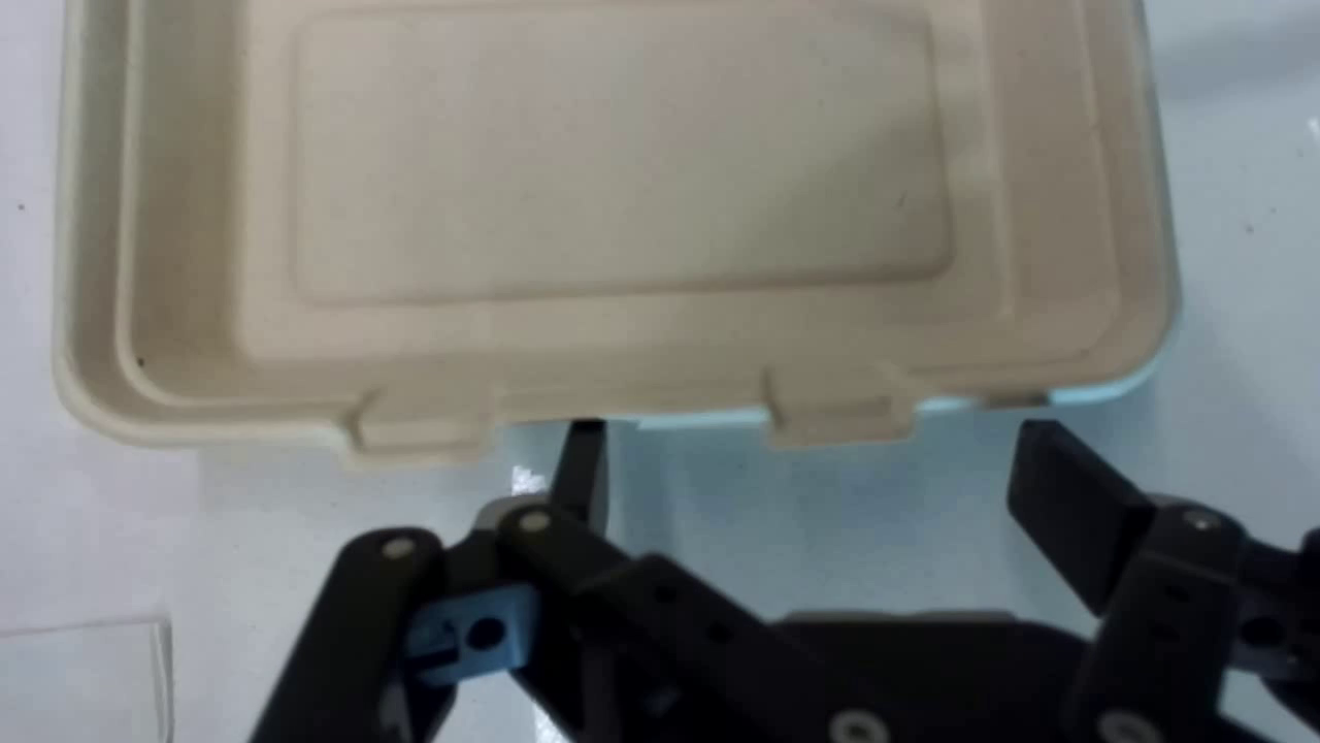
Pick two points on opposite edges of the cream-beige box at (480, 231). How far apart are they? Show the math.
Actual size ≈ 25.1 cm
Opposite edges: (58, 231), (1172, 231)
Size in the image = 1172 - 58 = 1114 px
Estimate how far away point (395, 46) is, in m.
0.212
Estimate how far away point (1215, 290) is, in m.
0.206
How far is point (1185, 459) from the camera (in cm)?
19.9
